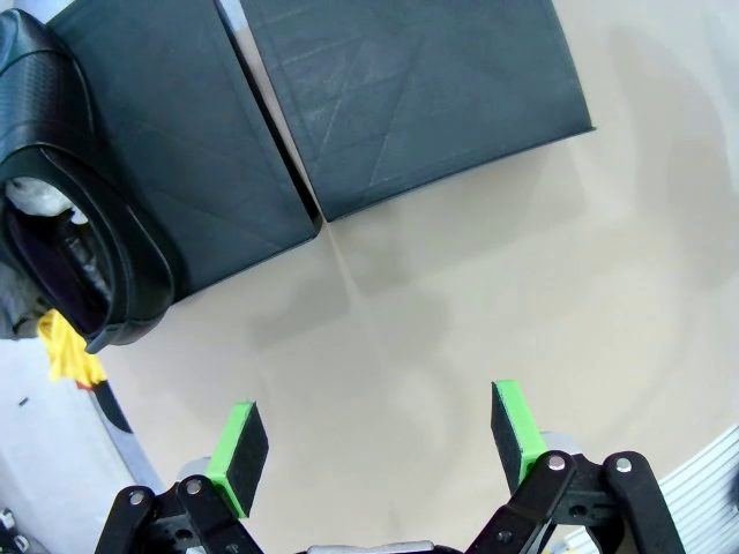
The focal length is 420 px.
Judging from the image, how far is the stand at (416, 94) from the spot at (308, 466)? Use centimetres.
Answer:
approx. 32.1 centimetres
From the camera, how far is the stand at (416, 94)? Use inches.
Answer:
approx. 10.1 inches
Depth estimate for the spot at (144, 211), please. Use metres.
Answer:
approx. 0.257 metres
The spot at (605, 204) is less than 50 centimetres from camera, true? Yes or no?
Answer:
yes
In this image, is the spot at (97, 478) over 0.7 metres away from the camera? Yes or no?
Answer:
yes
